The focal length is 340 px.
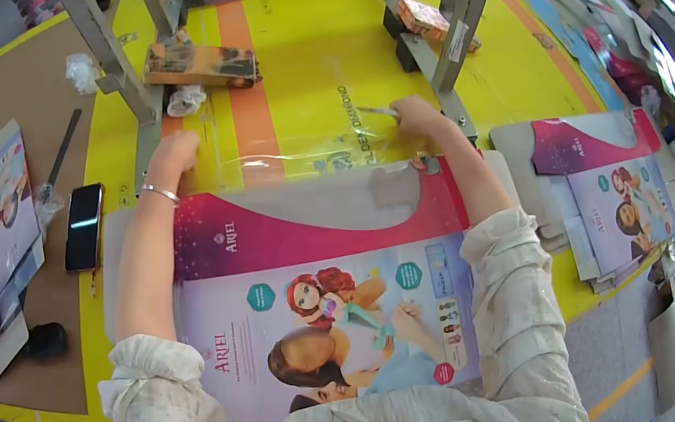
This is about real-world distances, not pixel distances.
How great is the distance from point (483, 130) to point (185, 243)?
58.2 cm

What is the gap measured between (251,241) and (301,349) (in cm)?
15.3

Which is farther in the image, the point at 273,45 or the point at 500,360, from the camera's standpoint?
the point at 273,45

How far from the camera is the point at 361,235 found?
0.446 meters

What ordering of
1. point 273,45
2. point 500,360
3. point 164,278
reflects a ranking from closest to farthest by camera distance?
point 500,360
point 164,278
point 273,45

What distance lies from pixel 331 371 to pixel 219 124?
0.447 meters

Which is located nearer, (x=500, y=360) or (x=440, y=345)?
(x=500, y=360)

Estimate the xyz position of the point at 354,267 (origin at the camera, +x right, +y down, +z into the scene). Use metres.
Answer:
(0.022, 0.072, 0.430)

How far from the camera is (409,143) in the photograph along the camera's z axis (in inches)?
22.29

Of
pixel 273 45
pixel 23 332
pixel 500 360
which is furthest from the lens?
pixel 273 45

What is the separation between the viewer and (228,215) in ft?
1.447

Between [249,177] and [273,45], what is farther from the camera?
[273,45]

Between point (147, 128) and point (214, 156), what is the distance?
0.418ft

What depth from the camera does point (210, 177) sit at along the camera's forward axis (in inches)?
20.51

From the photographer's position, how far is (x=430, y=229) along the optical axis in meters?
0.449

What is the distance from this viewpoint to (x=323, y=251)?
43.5 cm

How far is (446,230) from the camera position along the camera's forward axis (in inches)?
17.72

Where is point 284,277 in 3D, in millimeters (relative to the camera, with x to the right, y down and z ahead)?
(-66, 83, 420)

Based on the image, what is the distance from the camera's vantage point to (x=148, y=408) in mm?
206

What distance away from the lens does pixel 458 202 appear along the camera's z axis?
18.49 inches

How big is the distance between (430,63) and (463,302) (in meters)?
0.419

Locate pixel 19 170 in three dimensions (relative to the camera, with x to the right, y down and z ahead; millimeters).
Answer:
(-679, -87, 489)

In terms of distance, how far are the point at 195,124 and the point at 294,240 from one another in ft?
1.025
